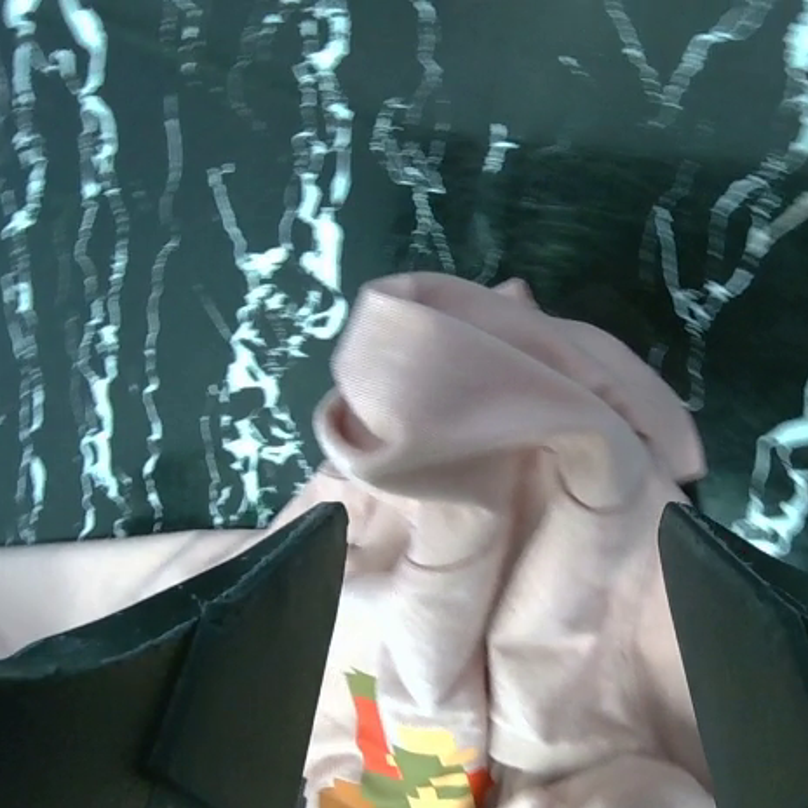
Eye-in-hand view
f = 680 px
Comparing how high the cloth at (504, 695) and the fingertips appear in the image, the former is lower.
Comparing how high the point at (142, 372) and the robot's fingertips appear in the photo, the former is higher.
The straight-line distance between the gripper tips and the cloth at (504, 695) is 11 cm.
